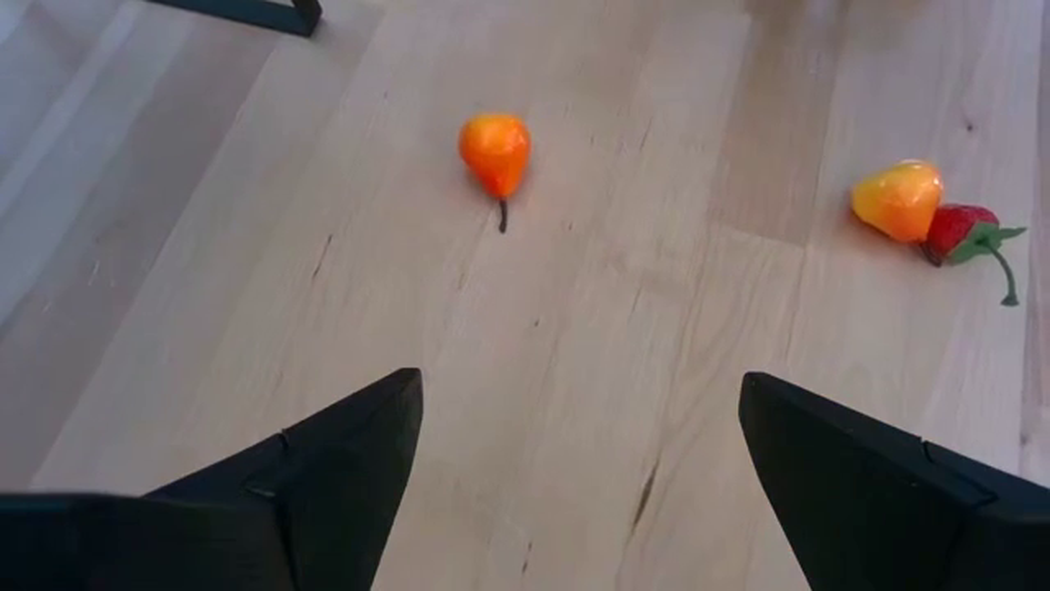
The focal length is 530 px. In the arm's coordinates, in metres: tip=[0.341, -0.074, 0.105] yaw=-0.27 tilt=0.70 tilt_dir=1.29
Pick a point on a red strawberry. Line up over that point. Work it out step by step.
Red strawberry: pixel (968, 235)
Spot straight below the gripper: (552, 442)
Error right in the image ≈ 0.174 m
Error up in the image ≈ 0.081 m
Image right, in the arm's axes = (cos(yaw), sin(yaw)) = (cos(-0.27), sin(-0.27)) = (0.964, -0.267)
Image up, in the arm's axes = (-sin(yaw), cos(yaw)) = (0.267, 0.964)
Move = error right · image right + error up · image up = 0.174 · (0.964, -0.267) + 0.081 · (0.267, 0.964) = (0.189, 0.032) m
New position = tip + move = (0.341, -0.074) + (0.189, 0.032) = (0.530, -0.042) m
Length of the move = √(0.189² + 0.032²) = 0.192 m
Lined up to begin with (within 0.02 m)? 0.192 ≥ 0.02, so no
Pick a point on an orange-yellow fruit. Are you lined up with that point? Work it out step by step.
Orange-yellow fruit: pixel (898, 194)
Spot straight below the gripper: (552, 442)
Error right in the image ≈ 0.142 m
Error up in the image ≈ 0.095 m
Image right, in the arm's axes = (cos(yaw), sin(yaw)) = (cos(-0.27), sin(-0.27)) = (0.964, -0.267)
Image up, in the arm's axes = (-sin(yaw), cos(yaw)) = (0.267, 0.964)
Move = error right · image right + error up · image up = 0.142 · (0.964, -0.267) + 0.095 · (0.267, 0.964) = (0.162, 0.054) m
New position = tip + move = (0.341, -0.074) + (0.162, 0.054) = (0.503, -0.020) m
Length of the move = √(0.162² + 0.054²) = 0.171 m
Lined up (within 0.02 m)? 0.171 ≥ 0.02, so no
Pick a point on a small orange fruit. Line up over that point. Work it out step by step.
Small orange fruit: pixel (494, 133)
Spot straight below the gripper: (552, 442)
Error right in the image ≈ -0.024 m
Error up in the image ≈ 0.125 m
Image right, in the arm's axes = (cos(yaw), sin(yaw)) = (cos(-0.27), sin(-0.27)) = (0.964, -0.267)
Image up, in the arm's axes = (-sin(yaw), cos(yaw)) = (0.267, 0.964)
Move = error right · image right + error up · image up = -0.024 · (0.964, -0.267) + 0.125 · (0.267, 0.964) = (0.010, 0.127) m
New position = tip + move = (0.341, -0.074) + (0.010, 0.127) = (0.351, 0.053) m
Length of the move = √(0.010² + 0.127²) = 0.127 m
Lined up to begin with (within 0.02 m)? 0.127 ≥ 0.02, so no
